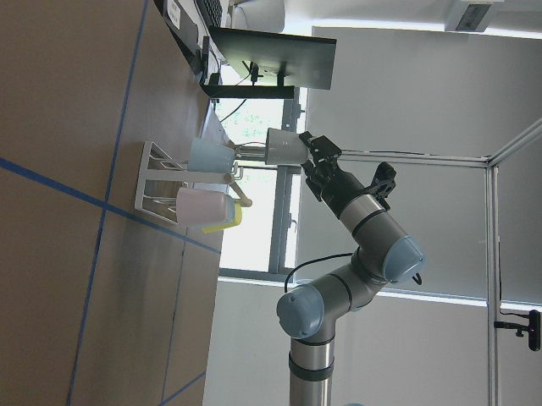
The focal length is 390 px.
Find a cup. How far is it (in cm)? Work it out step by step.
Location: (209, 156)
Edge pixels: (189, 153), (233, 161)
Span in the image = sqrt((233 - 189)^2 + (161 - 153)^2) = 45 px
Physical span: about 8.2 cm
Distance = focal length * physical span / span in the image = 390 * 8.2 / 45 = 71.1 cm
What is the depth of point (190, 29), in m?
1.034
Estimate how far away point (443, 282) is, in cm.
241.7
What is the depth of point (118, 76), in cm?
63.4
